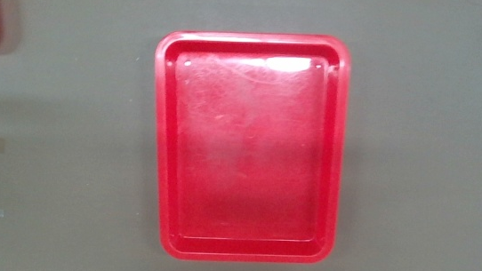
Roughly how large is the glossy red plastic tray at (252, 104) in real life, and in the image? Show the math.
Real size ≈ 32.8 cm
Opposite edges: (248, 260), (253, 34)
Apparent size = √((253 - 248)² + (260 - 34)²) = 226 px
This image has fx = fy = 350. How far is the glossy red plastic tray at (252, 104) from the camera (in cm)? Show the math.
Distance from the camera = focal length · real size / apparent size = 350 · 32.8 / 226 = 50.8 cm
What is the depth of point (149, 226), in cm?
54.7
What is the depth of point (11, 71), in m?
0.496
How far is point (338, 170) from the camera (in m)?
0.501
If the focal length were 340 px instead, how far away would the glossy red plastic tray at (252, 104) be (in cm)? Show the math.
Distance from the camera = focal length · real size / apparent size = 340 · 32.8 / 226 = 49.3 cm
